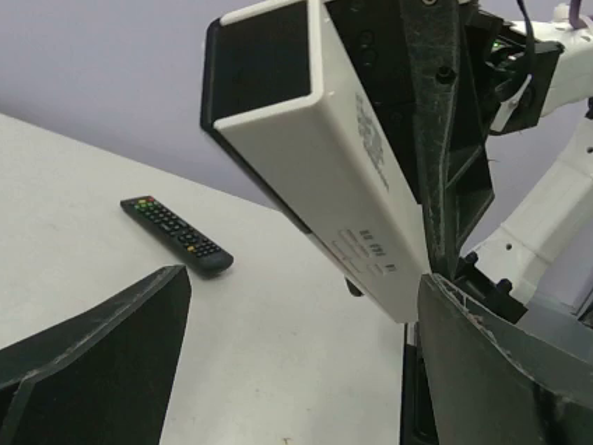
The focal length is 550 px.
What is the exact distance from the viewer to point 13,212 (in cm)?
67.4

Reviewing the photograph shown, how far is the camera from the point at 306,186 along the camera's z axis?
137 mm

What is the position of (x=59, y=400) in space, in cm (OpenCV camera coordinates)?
(-3.4, 2.6, 8.1)

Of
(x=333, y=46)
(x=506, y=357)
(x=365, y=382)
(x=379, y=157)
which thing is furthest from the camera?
(x=365, y=382)

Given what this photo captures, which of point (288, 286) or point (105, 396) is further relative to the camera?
point (288, 286)

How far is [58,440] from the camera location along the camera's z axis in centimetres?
8.1

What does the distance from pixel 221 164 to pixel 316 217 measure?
747mm

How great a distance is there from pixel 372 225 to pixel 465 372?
0.061 metres

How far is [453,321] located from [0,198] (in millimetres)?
710

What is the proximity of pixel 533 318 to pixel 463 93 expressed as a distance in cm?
65.9

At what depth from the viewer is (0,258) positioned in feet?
1.959

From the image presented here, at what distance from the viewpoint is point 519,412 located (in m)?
0.071

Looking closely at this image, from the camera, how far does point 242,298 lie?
2.143 ft

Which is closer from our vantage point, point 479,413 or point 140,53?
point 479,413

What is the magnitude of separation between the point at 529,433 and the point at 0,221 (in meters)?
0.694

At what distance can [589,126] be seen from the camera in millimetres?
508

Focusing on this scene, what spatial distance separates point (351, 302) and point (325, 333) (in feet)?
0.271

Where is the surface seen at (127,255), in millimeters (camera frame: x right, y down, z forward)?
(-200, 39, 663)

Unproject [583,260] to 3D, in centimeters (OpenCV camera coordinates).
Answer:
(44.3, 5.9, 82.5)

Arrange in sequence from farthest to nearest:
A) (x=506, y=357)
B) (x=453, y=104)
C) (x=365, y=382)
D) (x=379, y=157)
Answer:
(x=365, y=382) > (x=453, y=104) > (x=379, y=157) > (x=506, y=357)

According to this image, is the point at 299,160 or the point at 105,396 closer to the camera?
the point at 105,396

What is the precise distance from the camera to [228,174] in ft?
2.904

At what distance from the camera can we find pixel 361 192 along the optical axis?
139 mm
